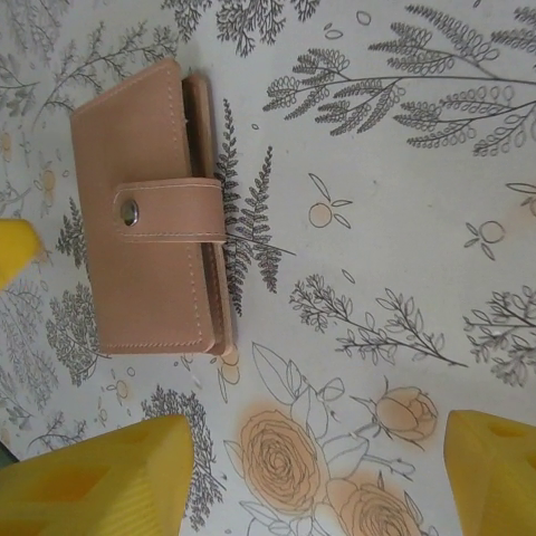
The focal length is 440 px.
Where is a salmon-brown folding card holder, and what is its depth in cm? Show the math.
Location: (150, 198)
Edge pixels: (135, 75), (170, 352)
Apparent size = √((170 - 135)² + (352 - 75)²) = 279 px
True size ≈ 10.4 cm
Depth = focal length · true size / apparent size = 440 · 10.4 / 279 = 16.4 cm
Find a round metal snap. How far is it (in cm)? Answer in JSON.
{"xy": [130, 211], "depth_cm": 15.6}
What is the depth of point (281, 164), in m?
0.15
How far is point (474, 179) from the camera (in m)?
0.11
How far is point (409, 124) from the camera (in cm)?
11.9
